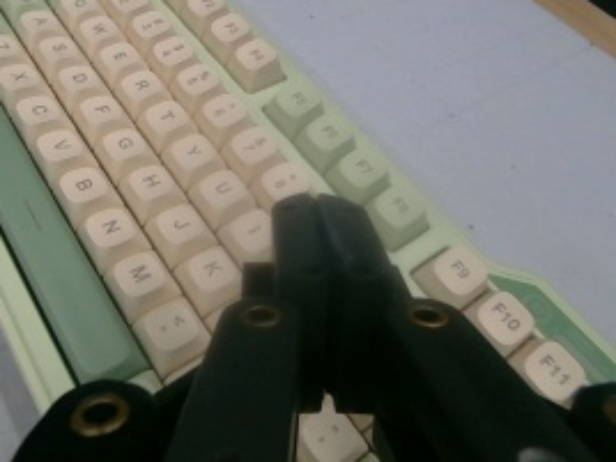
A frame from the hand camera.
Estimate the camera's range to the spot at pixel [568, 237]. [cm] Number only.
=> 23.6
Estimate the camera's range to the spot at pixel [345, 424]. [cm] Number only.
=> 12.4
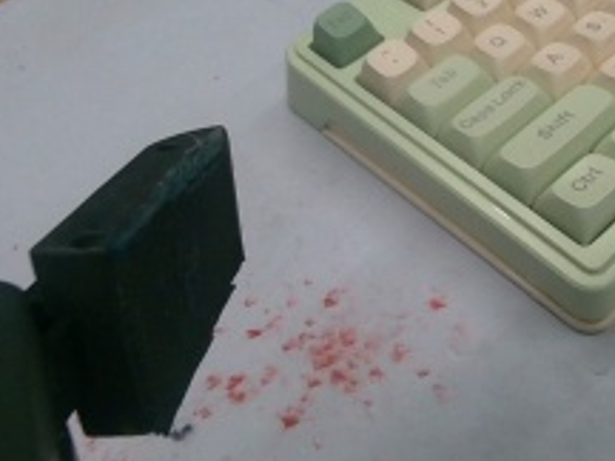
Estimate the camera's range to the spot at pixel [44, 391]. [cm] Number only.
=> 6.7
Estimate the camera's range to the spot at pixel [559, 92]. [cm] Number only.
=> 17.0
